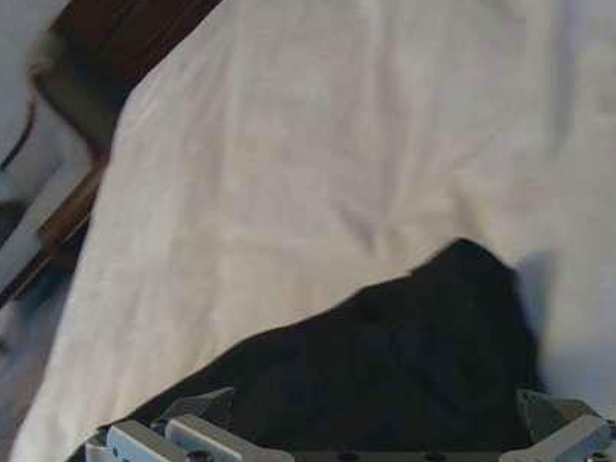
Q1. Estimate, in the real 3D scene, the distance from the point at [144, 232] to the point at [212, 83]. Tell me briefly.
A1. The distance separating the point at [144, 232] and the point at [212, 83] is roughly 33.7 cm.

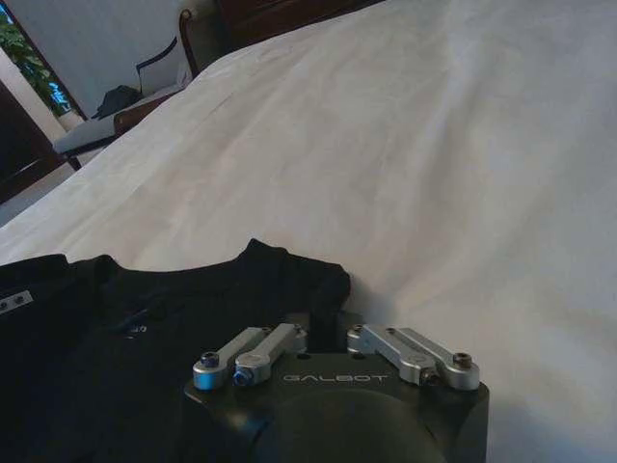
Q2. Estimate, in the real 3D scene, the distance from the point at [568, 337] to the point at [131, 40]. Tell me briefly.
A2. The distance separating the point at [568, 337] and the point at [131, 40] is roughly 398.3 cm.

